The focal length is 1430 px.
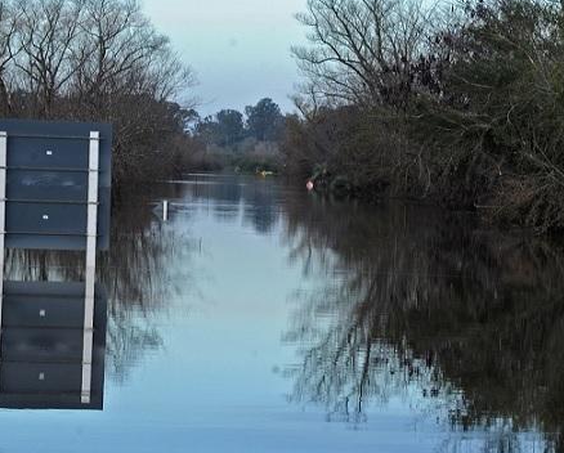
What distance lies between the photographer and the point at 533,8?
42.1m

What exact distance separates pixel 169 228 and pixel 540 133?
435 inches

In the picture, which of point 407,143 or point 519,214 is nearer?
point 519,214

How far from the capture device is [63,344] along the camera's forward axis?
1415cm

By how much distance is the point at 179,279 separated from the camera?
970 inches

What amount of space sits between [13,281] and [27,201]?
2603 millimetres

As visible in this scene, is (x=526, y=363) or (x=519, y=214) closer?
(x=526, y=363)

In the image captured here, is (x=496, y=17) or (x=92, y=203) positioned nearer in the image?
(x=92, y=203)

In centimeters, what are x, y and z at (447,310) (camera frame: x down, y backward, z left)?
(122, -2068, -239)

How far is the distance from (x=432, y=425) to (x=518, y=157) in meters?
32.8

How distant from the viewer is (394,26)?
71696 millimetres

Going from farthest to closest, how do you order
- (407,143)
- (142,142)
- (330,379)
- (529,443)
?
(142,142) → (407,143) → (330,379) → (529,443)

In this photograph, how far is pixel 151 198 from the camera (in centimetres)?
6265

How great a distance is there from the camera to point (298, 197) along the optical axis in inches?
3036

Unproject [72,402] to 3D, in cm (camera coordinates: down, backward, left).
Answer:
(144, -1168, 172)

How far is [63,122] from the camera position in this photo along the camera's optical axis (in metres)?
19.7

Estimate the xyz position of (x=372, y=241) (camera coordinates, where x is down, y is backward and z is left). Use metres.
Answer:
(0.40, -38.84, -2.46)

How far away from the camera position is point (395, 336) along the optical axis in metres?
17.4

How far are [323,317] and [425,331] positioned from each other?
6.39ft

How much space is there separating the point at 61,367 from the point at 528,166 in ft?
103

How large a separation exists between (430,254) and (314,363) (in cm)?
1904

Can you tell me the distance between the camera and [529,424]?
11.6 meters

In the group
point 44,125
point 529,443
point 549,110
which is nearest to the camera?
point 529,443
